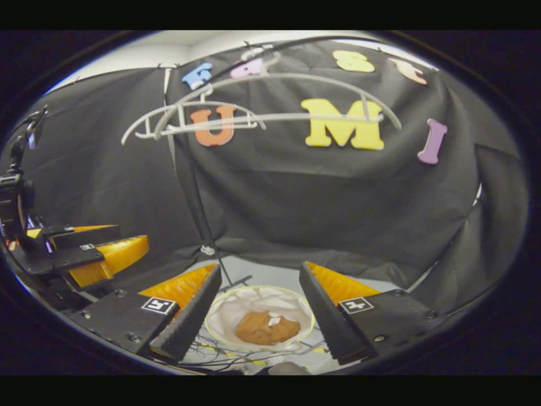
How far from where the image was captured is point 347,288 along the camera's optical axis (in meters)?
0.091

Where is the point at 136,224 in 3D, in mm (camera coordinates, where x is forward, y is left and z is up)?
(787, 815, -127)

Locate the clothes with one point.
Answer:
(266, 328)

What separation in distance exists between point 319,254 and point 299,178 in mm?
613

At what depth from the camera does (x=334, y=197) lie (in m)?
0.864

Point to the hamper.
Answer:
(229,315)

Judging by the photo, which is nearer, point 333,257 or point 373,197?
point 373,197

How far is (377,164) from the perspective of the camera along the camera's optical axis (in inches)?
25.94

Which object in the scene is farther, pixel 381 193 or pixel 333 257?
pixel 333 257

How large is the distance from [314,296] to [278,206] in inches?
36.85

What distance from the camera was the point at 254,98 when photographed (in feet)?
2.225

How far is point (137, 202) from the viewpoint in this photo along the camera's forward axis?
753 mm

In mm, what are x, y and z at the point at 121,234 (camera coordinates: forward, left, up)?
(731, 940, -199)

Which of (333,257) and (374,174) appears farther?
(333,257)

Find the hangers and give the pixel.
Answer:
(257,104)

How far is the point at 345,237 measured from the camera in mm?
975

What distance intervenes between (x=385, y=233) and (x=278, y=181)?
0.741m

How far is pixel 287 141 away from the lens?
785mm

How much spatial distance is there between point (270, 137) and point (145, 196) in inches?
31.03

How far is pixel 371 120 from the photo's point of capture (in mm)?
538
